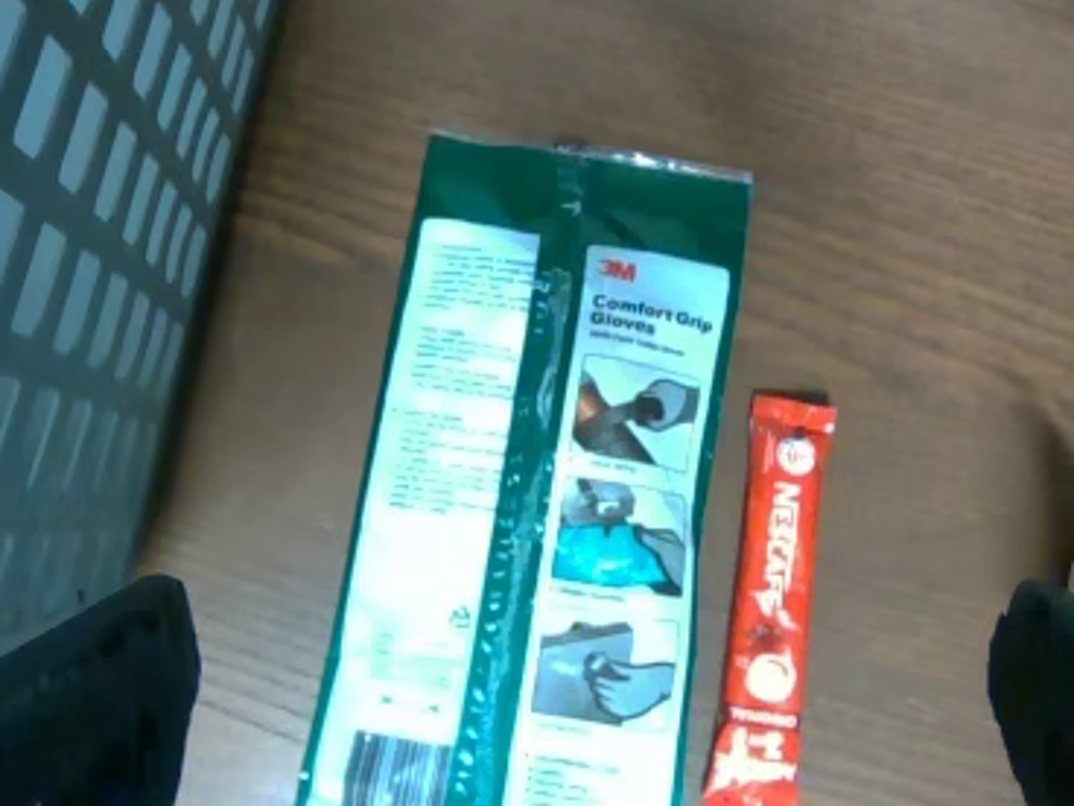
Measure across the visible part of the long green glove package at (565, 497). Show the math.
Actual size: about 12.9 cm
Edges: (366, 475), (699, 513)
Size in pixels = sqrt((699 - 366)^2 + (513 - 475)^2) = 335 px
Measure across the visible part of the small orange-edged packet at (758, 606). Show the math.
Actual size: about 2.9 cm
Edges: (732, 604), (808, 612)
Size in pixels = sqrt((808 - 732)^2 + (612 - 604)^2) = 76 px
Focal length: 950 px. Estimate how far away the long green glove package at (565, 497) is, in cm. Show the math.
Distance from the camera = focal length * actual size / size in pixels = 950 * 12.9 / 335 = 36.6 cm
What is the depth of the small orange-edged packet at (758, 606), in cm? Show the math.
Distance from the camera = focal length * actual size / size in pixels = 950 * 2.9 / 76 = 36.2 cm
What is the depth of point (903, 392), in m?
0.393
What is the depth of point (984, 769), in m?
0.358
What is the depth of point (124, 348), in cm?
28.3
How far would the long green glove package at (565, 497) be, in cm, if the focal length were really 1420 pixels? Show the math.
Distance from the camera = focal length * actual size / size in pixels = 1420 * 12.9 / 335 = 54.7 cm
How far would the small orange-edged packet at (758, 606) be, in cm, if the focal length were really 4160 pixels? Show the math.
Distance from the camera = focal length * actual size / size in pixels = 4160 * 2.9 / 76 = 158.7 cm
